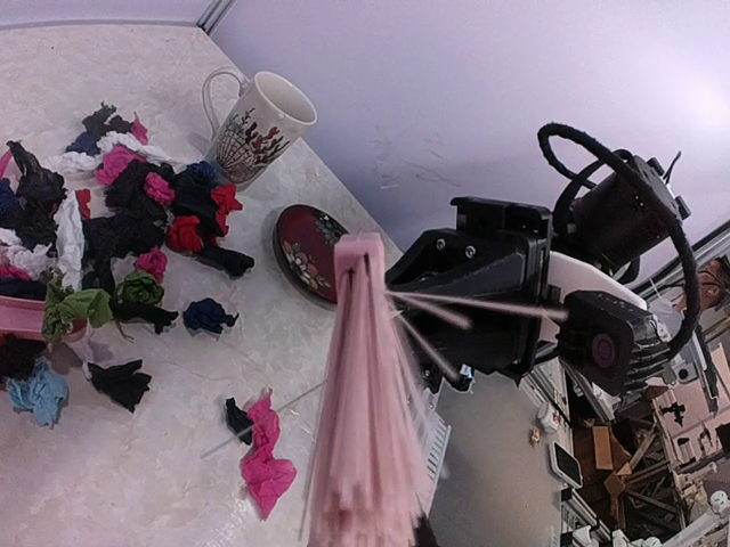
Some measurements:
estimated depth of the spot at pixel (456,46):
62 cm
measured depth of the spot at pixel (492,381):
73 cm
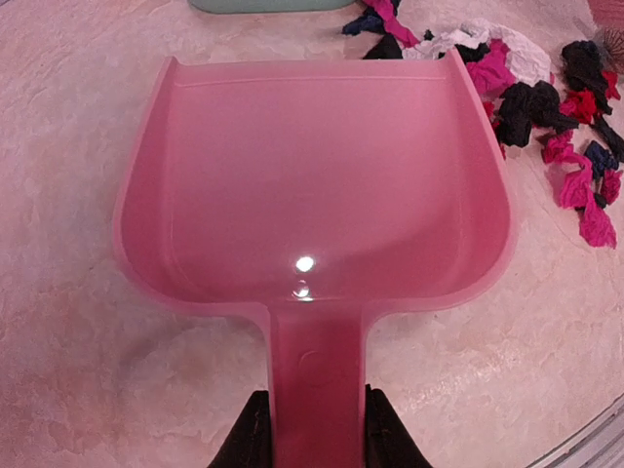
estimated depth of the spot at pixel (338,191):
13 cm
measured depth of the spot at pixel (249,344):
21 cm
